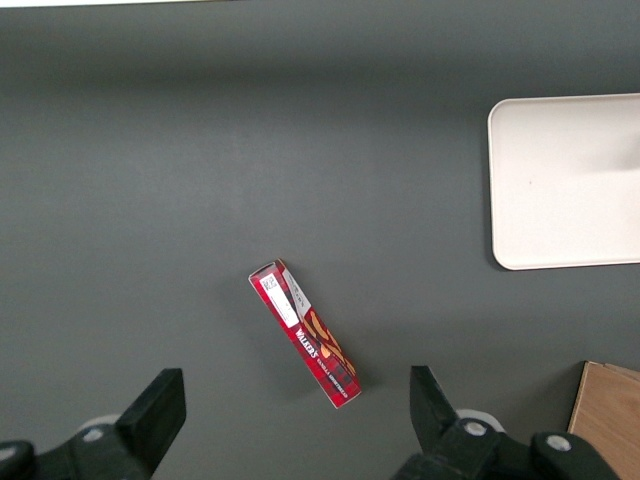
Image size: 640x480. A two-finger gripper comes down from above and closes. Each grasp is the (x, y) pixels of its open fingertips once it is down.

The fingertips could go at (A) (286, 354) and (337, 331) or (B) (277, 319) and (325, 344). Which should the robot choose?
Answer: A

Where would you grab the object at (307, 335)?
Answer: [[278, 345], [324, 318]]

